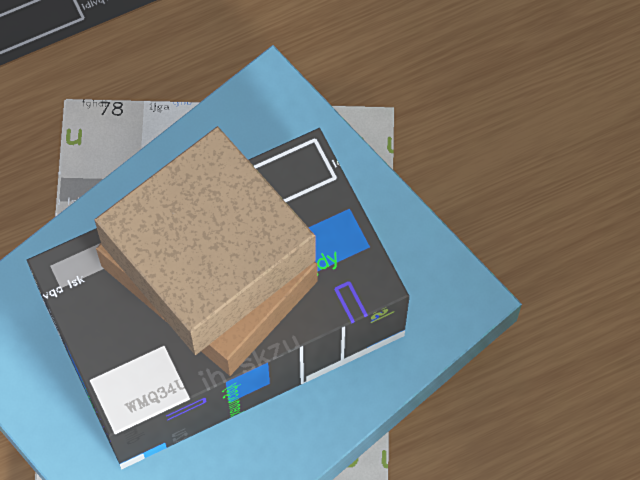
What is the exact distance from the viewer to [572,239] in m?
0.953

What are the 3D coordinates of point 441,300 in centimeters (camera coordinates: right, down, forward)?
(5.4, 2.7, 89.8)

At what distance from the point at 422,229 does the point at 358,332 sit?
79 mm

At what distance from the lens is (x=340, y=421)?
87.9 cm

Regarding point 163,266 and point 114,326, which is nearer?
point 163,266

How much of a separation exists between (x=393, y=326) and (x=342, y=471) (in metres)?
0.076

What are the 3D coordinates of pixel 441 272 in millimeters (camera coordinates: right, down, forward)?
(55, 15, 903)

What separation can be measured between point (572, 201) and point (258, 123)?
0.514 feet

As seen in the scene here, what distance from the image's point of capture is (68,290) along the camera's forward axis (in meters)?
0.839

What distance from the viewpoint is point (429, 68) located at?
983 millimetres

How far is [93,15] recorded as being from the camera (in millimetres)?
1974

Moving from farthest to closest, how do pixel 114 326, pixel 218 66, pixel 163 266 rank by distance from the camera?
pixel 218 66, pixel 114 326, pixel 163 266

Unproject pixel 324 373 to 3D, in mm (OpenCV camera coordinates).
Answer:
(2, 59, 886)

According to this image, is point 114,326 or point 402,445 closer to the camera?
point 114,326

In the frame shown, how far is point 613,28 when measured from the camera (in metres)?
0.991

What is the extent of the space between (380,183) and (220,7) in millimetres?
141

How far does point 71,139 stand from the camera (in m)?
0.954

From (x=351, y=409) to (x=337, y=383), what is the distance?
13 mm

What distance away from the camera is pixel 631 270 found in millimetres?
948

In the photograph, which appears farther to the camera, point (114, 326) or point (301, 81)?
point (301, 81)

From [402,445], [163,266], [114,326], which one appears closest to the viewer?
[163,266]

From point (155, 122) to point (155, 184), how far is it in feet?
0.544

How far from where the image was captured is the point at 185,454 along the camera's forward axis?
0.874m
